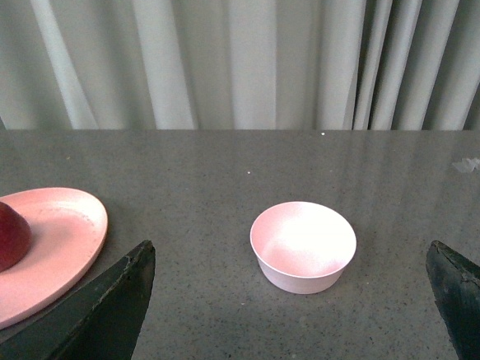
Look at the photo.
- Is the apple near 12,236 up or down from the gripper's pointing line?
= down
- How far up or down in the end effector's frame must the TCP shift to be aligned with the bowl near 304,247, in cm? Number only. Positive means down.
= 22.2
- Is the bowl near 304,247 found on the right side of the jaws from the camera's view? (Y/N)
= Y
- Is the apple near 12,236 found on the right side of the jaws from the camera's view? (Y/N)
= N
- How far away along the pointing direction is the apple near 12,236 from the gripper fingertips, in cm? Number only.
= 21.8
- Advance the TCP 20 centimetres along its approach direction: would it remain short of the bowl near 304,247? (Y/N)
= Y
